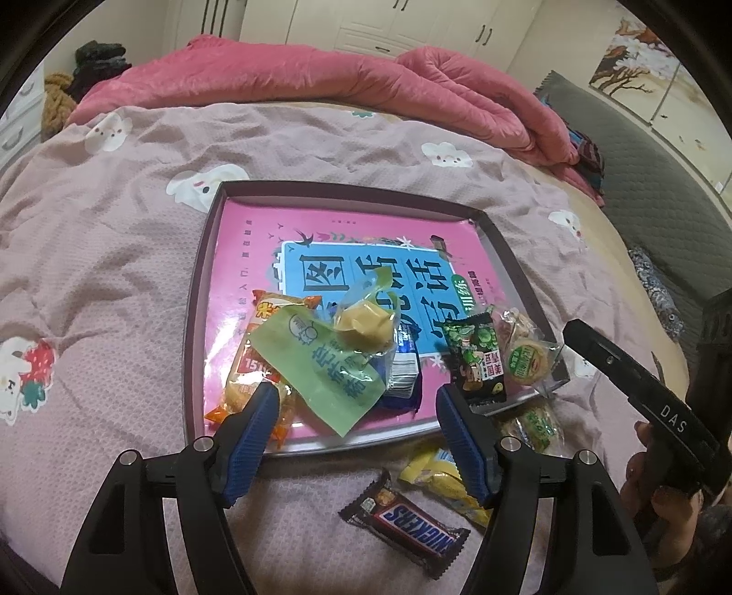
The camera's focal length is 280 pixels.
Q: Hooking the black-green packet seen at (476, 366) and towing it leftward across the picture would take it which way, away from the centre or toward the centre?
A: toward the centre
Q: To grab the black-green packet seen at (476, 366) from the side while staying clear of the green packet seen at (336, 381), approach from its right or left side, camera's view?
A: right
